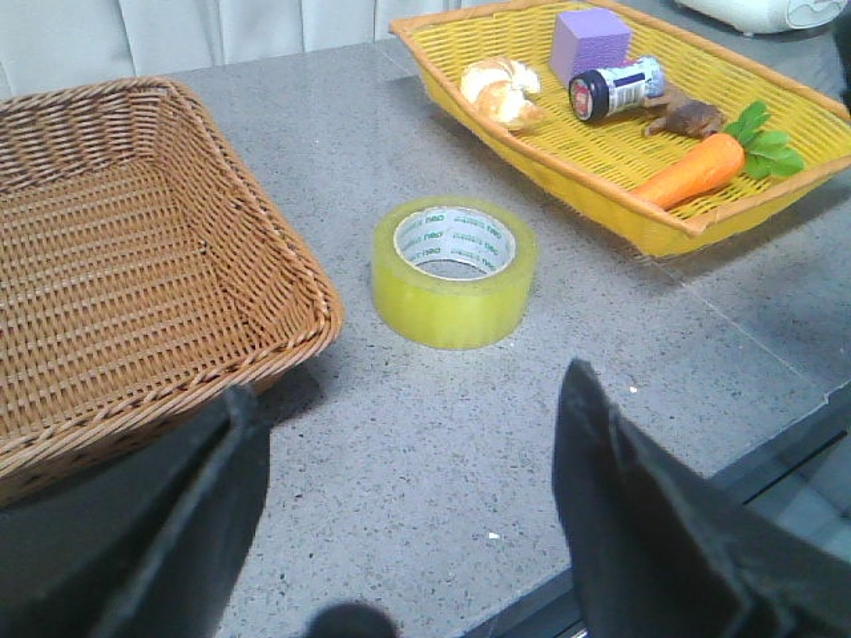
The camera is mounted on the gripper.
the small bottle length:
91 millimetres
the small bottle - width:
40 millimetres
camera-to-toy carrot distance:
571 millimetres
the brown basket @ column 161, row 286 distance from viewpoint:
436 millimetres
